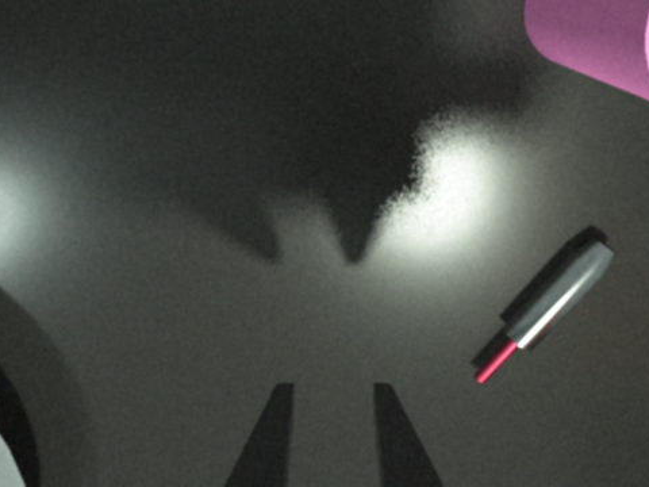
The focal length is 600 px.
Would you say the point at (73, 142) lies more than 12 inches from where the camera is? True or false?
false
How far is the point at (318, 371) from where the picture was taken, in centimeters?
19.0 centimeters
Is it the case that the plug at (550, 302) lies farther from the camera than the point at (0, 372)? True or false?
false
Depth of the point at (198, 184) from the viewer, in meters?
0.168 meters
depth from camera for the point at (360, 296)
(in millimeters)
179 millimeters
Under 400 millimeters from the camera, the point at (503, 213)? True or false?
true
